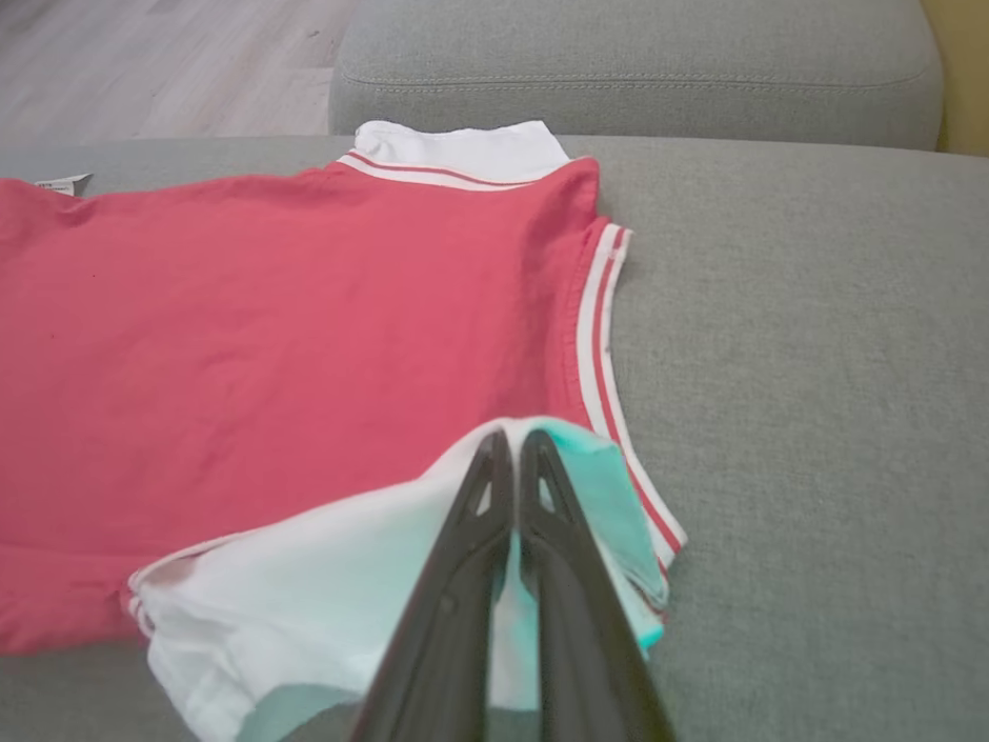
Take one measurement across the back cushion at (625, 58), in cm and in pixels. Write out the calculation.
Physical span ≈ 51.9 cm
Edges: (339, 50), (940, 68)
Span in pixels = √((940 − 339)² + (68 − 50)²) = 601 px
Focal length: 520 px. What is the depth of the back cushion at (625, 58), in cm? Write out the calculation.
Depth = focal length × physical span ÷ span in pixels = 520 × 51.9 ÷ 601 = 44.9 cm
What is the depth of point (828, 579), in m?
0.185
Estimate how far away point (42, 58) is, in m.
1.293
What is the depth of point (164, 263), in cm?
29.4
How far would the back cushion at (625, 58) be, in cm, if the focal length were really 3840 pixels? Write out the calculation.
Depth = focal length × physical span ÷ span in pixels = 3840 × 51.9 ÷ 601 = 331.6 cm
